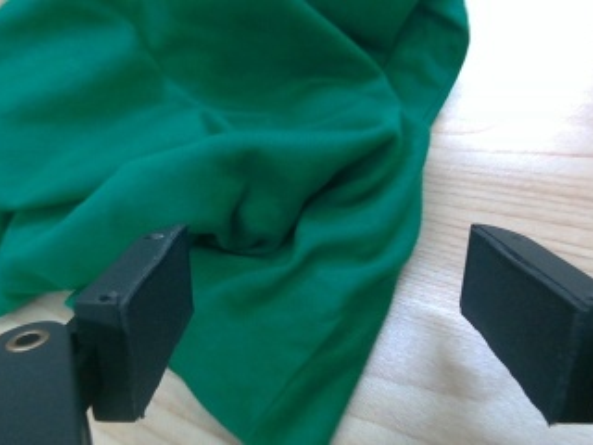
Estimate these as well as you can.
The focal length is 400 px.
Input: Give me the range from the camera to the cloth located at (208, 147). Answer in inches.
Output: 4.4 in
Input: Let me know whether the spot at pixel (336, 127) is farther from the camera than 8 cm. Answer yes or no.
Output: yes
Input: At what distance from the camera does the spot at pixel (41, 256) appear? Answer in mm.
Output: 126 mm
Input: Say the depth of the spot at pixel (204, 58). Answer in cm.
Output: 15.8 cm
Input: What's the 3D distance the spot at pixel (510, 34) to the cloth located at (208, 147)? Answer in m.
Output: 0.158 m
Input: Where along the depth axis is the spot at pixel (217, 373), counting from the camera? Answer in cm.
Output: 12.0 cm
